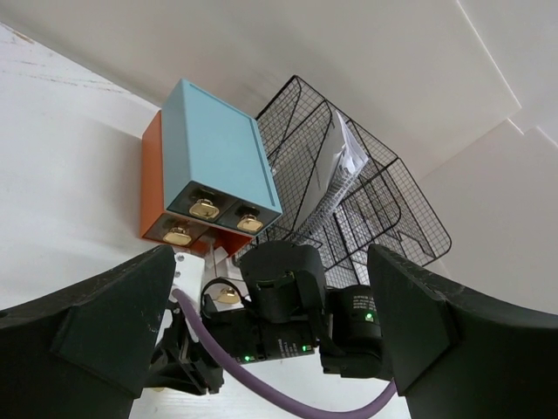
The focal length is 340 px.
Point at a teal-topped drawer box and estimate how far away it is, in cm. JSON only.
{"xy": [218, 179], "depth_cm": 46.7}
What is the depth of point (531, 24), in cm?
75.6
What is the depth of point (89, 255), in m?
0.43
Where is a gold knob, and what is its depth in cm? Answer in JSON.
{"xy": [204, 209], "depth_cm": 45.9}
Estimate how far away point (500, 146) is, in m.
0.95
